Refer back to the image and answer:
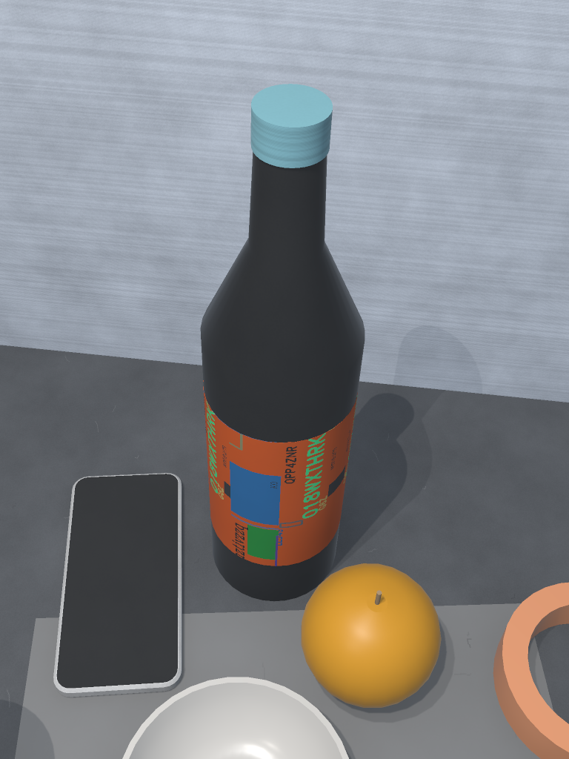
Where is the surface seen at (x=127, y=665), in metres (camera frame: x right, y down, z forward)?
(-0.086, 0.156, 0.485)

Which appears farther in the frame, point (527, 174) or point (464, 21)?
point (527, 174)

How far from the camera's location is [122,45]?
547 millimetres

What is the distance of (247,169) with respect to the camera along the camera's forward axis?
0.60m

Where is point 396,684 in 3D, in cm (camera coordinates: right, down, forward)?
(5.5, 15.1, 44.3)

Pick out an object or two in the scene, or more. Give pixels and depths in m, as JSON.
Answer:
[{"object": "phone", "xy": [121, 587], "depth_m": 0.517}]

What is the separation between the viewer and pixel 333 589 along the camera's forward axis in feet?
1.51

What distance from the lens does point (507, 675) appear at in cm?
47.2

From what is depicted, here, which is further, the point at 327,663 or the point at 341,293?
the point at 327,663

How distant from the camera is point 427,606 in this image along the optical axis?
46.0 centimetres

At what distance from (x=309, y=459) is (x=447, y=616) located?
6.32 inches

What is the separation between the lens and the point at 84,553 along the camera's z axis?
0.53 meters

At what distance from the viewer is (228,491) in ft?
1.50

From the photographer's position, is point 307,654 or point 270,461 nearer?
point 270,461

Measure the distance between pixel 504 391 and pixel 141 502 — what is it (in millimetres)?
331

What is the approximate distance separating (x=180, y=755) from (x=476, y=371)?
1.289 ft

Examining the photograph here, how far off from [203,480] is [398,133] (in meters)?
0.26

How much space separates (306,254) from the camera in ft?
1.19
